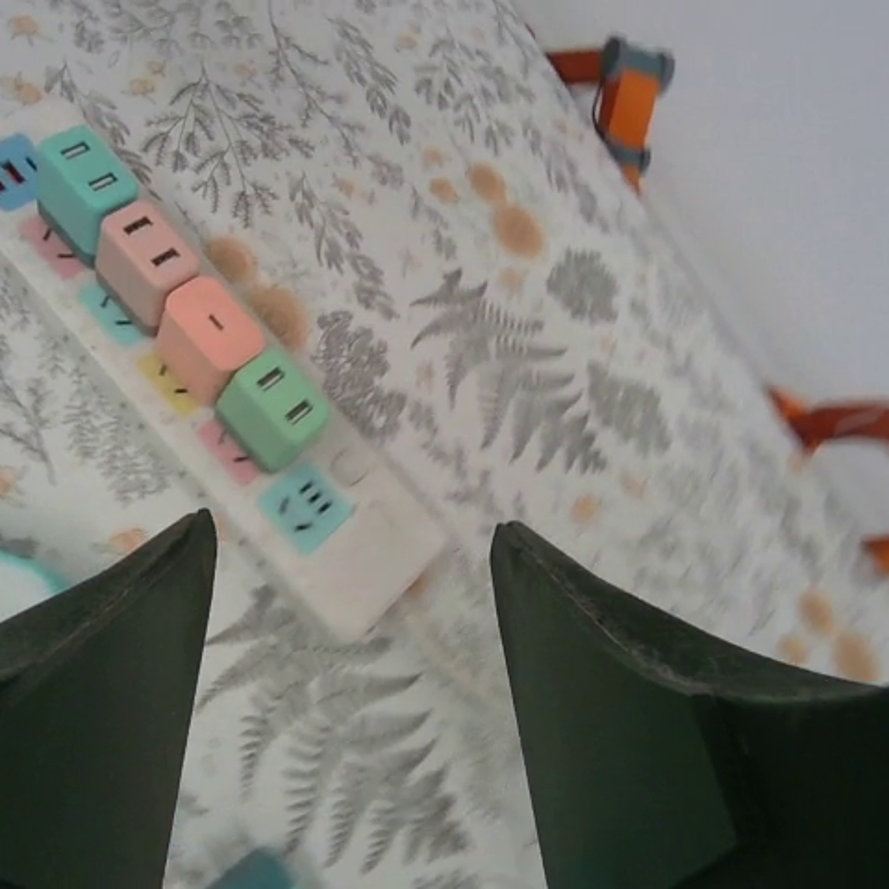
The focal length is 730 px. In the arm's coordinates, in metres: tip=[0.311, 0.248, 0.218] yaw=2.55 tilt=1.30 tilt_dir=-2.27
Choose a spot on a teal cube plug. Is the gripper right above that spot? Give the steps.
Teal cube plug: at (273, 408)
Going straight down, the gripper lands at: (191, 654)
Offset right in the image ~ 0.012 m
Offset up in the image ~ 0.089 m
Image right, in the arm's axes = (cos(yaw), sin(yaw)) = (cos(2.55), sin(2.55)) = (-0.830, 0.558)
Image up, in the arm's axes = (-sin(yaw), cos(yaw)) = (-0.558, -0.830)
Move = offset right * image right + offset up * image up = 0.012 * (-0.830, 0.558) + 0.089 * (-0.558, -0.830) = (-0.060, -0.067) m
Target = tip + move = (0.311, 0.248) + (-0.060, -0.067) = (0.251, 0.181) m
Length of the move = sqrt((-0.060)**2 + (-0.067)**2) = 0.090 m
Lined up (within 0.02 m)? 0.090 >= 0.02, so no
